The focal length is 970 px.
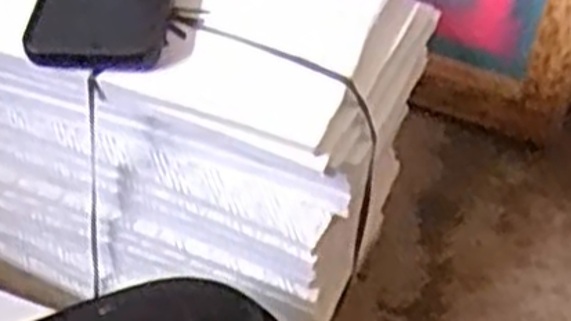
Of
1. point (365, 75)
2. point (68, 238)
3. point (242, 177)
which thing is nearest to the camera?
point (365, 75)

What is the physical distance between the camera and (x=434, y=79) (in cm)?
77.1

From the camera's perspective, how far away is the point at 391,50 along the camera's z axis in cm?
57.1

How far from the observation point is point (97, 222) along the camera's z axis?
65.0 cm

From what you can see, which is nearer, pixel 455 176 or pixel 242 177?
pixel 242 177

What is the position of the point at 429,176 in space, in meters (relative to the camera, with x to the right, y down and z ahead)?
(0.111, 0.012, 0.762)

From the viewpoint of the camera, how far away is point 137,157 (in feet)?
2.026

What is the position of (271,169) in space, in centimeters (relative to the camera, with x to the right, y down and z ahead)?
(-0.8, 0.5, 57.1)

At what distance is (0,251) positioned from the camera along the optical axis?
726 mm

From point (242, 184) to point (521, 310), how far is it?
9.34 inches

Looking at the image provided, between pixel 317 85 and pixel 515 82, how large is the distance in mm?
250

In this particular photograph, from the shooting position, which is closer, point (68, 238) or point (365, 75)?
point (365, 75)

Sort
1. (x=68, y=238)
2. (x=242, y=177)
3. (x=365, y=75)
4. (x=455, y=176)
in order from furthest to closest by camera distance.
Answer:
(x=455, y=176) → (x=68, y=238) → (x=242, y=177) → (x=365, y=75)

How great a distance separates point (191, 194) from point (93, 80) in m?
0.098

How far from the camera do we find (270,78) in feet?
1.897

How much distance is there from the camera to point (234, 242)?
609mm

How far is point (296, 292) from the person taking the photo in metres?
0.612

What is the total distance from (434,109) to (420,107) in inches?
0.44

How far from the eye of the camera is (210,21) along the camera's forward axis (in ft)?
1.844

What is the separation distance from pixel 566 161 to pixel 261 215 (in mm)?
297

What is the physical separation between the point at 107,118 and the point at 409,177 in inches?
10.41

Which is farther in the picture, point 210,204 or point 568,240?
point 568,240

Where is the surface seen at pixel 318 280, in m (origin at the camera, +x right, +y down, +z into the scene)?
(0.021, 0.075, 0.614)
